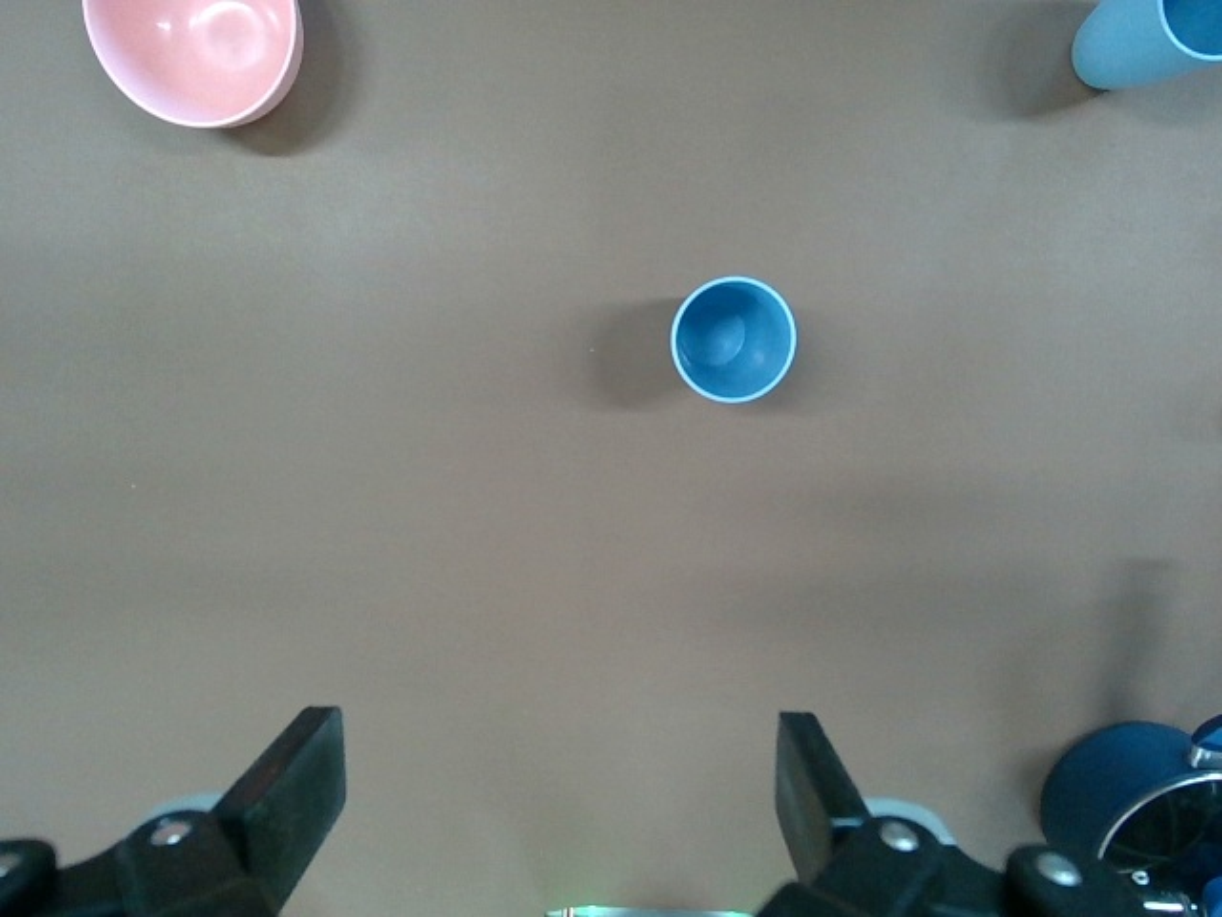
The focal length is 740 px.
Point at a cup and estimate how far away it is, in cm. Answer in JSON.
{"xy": [732, 333], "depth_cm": 55.9}
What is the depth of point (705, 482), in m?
0.591
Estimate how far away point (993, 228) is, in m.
0.548
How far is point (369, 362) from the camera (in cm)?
57.1
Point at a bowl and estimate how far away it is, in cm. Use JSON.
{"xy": [197, 62], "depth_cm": 51.3}
